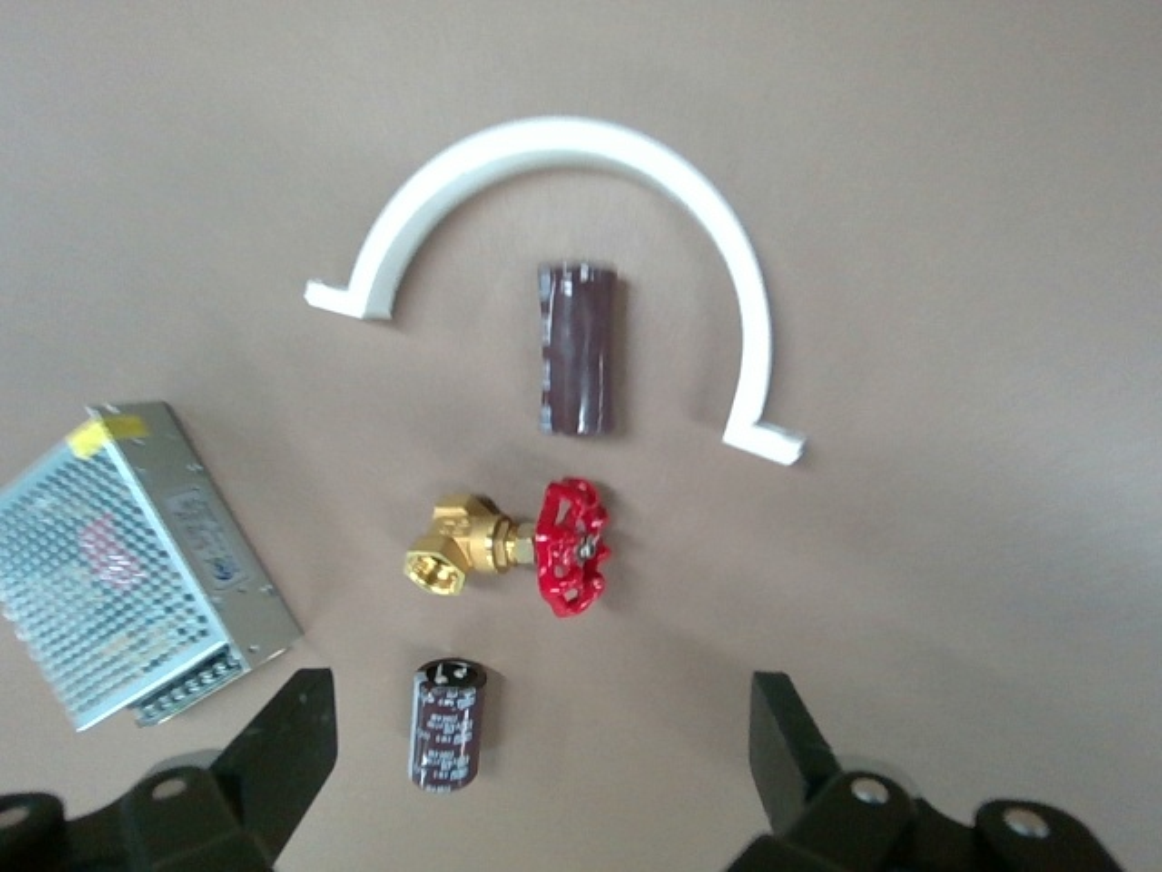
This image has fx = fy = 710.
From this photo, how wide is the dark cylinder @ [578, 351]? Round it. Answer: 3 centimetres
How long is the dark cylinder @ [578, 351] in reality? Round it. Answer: 6 centimetres
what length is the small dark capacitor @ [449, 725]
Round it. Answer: 5 centimetres
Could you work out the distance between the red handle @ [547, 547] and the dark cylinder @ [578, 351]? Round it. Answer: 7 centimetres
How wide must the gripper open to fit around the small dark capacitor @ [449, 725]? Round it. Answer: 3 centimetres
